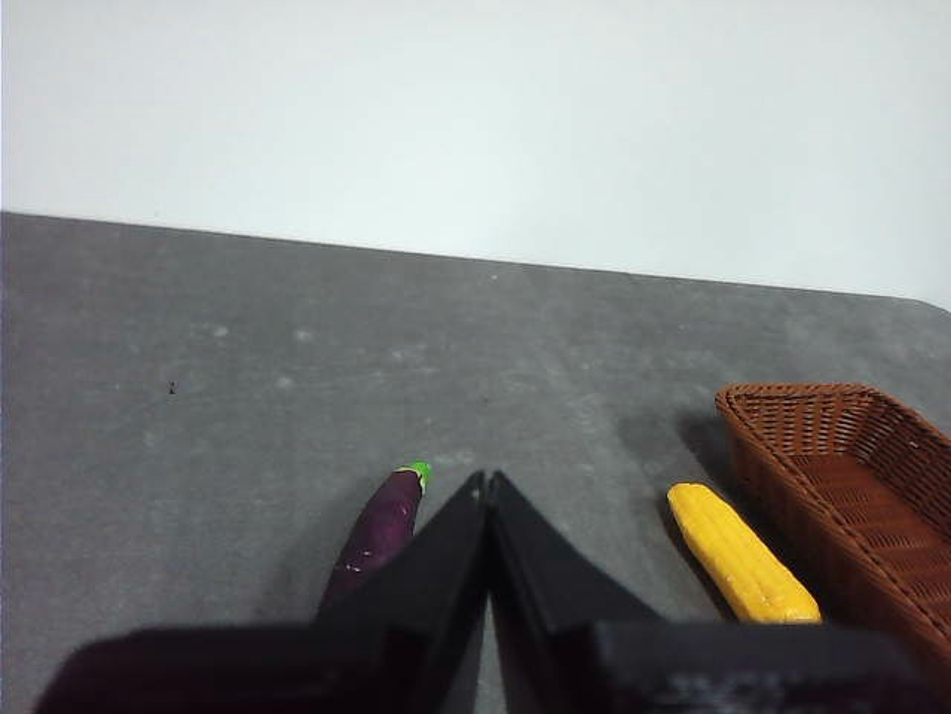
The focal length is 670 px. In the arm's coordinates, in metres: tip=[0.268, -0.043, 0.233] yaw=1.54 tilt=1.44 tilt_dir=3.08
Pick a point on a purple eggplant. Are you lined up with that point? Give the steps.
Purple eggplant: at (381, 531)
Where the gripper would land, going straight down: below the picture
Gap right in the picture ≈ -0.018 m
Gap up in the picture ≈ 0.173 m
Picture right, in the arm's axes = (cos(yaw), sin(yaw)) = (cos(1.54), sin(1.54)) = (0.031, 1.000)
Picture up, in the arm's axes = (-sin(yaw), cos(yaw)) = (-1.000, 0.031)
Move = gap right × picture right + gap up × picture up = -0.018 × (0.031, 1.000) + 0.173 × (-1.000, 0.031) = (-0.174, -0.013) m
New position = tip + move = (0.268, -0.043) + (-0.174, -0.013) = (0.094, -0.056) m
Distance to move = √((-0.174)² + (-0.013)²) = 0.174 m
Lined up (within 0.02 m)? 0.174 ≥ 0.02, so no
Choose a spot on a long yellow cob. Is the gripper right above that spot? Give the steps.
Long yellow cob: at (758, 586)
Where the gripper would land, going straight down: below the picture
Gap right in the picture ≈ 0.199 m
Gap up in the picture ≈ 0.174 m
Picture right, in the arm's axes = (cos(yaw), sin(yaw)) = (cos(1.54), sin(1.54)) = (0.031, 1.000)
Picture up, in the arm's axes = (-sin(yaw), cos(yaw)) = (-1.000, 0.031)
Move = gap right × picture right + gap up × picture up = 0.199 × (0.031, 1.000) + 0.174 × (-1.000, 0.031) = (-0.168, 0.204) m
New position = tip + move = (0.268, -0.043) + (-0.168, 0.204) = (0.100, 0.161) m
Distance to move = √((-0.168)² + 0.204²) = 0.264 m
Lined up (within 0.02 m)? 0.264 ≥ 0.02, so no
